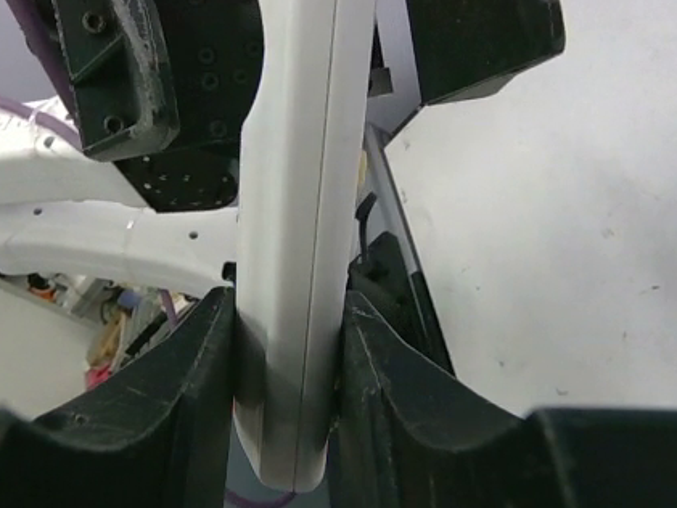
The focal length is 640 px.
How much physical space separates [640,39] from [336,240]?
432 mm

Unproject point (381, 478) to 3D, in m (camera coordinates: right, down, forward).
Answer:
(0.005, 0.025, 0.071)

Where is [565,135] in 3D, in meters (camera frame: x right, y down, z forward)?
(0.168, -0.088, 0.476)

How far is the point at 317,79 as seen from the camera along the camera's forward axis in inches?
4.15

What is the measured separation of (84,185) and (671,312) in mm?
339

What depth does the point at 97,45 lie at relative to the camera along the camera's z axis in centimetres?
17.2

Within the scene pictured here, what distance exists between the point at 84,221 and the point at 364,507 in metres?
0.410

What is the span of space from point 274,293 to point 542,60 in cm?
7.7

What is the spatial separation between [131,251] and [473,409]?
1.307ft

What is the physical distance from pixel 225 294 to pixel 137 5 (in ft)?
0.214

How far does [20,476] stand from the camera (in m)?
0.037

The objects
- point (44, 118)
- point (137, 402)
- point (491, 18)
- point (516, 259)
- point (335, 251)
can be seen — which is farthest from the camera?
point (516, 259)

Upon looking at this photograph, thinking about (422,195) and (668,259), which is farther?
(422,195)

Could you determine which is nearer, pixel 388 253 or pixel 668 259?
pixel 668 259

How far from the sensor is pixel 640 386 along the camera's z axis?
345mm

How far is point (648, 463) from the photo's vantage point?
34mm

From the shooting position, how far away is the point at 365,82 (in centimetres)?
10.8

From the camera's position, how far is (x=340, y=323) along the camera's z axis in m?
0.123

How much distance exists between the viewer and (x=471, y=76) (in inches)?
6.50

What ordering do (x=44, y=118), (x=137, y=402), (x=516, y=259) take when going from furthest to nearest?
(x=516, y=259)
(x=44, y=118)
(x=137, y=402)

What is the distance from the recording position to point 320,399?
12.6cm

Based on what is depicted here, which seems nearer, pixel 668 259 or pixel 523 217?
pixel 668 259

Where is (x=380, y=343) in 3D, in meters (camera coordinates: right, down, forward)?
(0.007, 0.015, 0.108)
